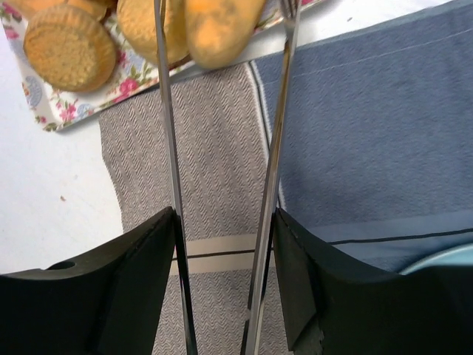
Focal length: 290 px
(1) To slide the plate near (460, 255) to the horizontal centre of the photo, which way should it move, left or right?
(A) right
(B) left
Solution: B
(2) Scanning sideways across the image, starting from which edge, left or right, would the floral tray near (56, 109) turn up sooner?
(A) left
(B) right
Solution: A
